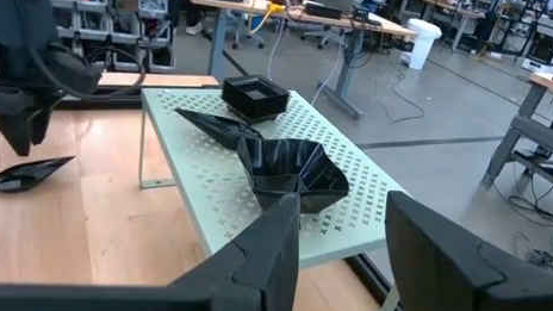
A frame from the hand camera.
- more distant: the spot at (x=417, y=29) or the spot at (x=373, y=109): the spot at (x=417, y=29)
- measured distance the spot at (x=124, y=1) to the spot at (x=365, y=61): 3.26 m
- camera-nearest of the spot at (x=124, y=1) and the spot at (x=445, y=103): the spot at (x=124, y=1)
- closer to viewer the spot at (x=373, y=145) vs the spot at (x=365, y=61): the spot at (x=373, y=145)
